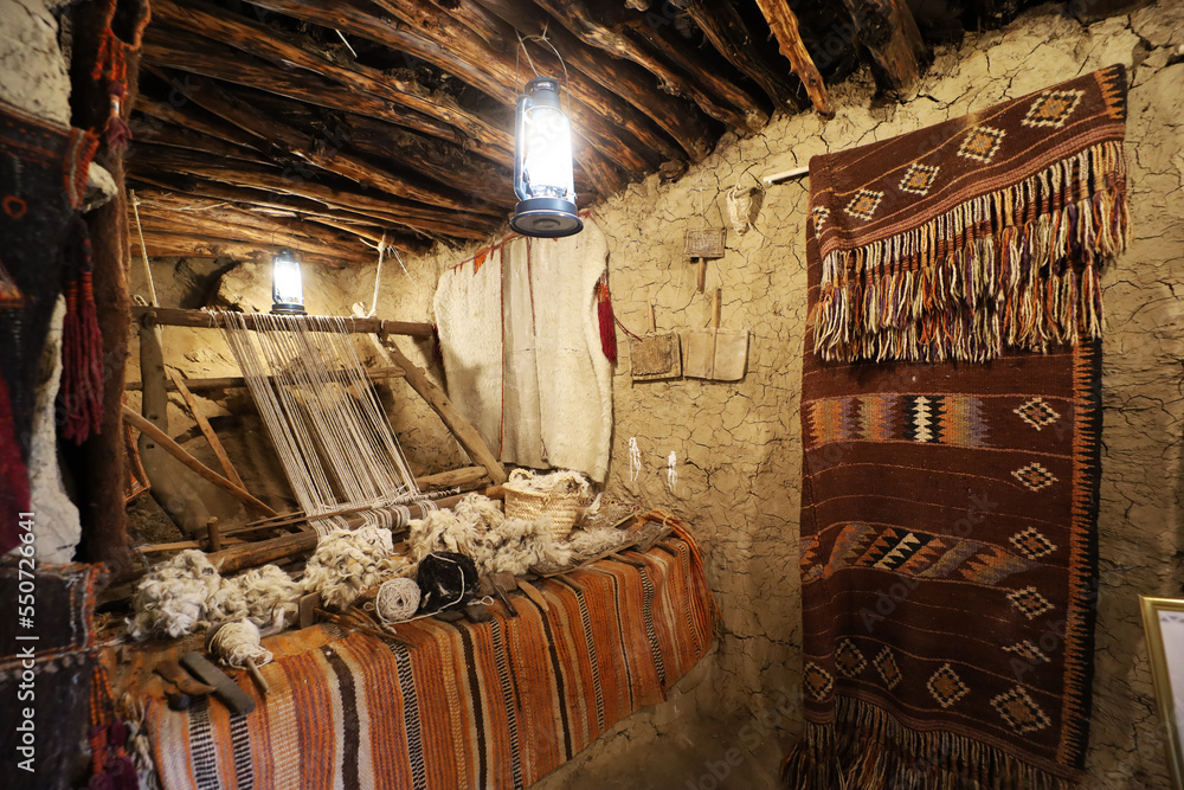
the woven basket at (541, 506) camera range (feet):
7.1
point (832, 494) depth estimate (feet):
6.0
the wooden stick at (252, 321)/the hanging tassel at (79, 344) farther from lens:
wooden stick
